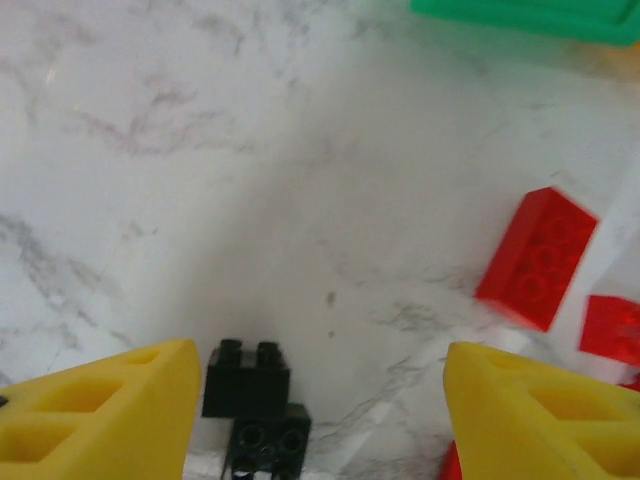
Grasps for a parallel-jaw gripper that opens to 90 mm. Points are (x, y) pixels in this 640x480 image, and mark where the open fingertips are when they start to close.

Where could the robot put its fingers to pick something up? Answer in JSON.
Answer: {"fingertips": [[147, 386], [326, 328]]}

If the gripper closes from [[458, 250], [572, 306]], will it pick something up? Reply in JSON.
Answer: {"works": true}

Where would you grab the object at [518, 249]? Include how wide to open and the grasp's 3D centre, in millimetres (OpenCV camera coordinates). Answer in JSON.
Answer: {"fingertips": [[479, 325], [530, 178]], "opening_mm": 83, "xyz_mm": [96, 6, 200]}

